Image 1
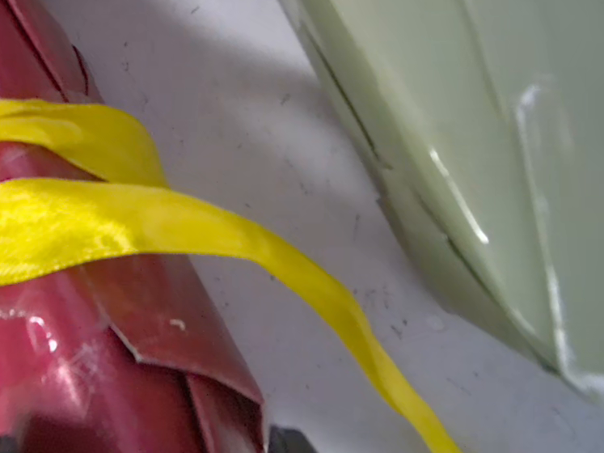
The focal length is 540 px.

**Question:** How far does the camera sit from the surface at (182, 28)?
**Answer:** ~16.3 cm

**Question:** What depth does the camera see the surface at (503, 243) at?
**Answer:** ~9.3 cm

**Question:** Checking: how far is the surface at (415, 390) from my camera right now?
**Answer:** ~16.2 cm

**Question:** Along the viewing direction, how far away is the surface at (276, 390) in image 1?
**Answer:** ~16.3 cm

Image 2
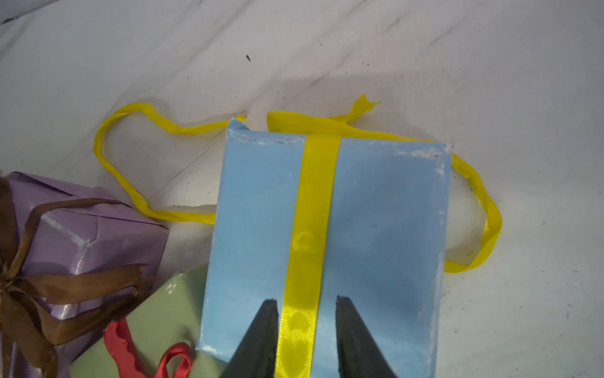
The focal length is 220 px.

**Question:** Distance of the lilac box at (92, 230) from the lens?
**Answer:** ~18.1 cm

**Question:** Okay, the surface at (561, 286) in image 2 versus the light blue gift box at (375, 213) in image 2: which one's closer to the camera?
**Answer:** the light blue gift box at (375, 213) in image 2

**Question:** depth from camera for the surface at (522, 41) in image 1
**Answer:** ~9.3 cm

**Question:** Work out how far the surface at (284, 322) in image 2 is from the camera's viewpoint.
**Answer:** ~12.3 cm

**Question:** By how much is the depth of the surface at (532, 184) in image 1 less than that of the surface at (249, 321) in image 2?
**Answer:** 3.9 cm

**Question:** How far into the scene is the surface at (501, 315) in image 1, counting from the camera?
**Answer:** ~10.0 cm

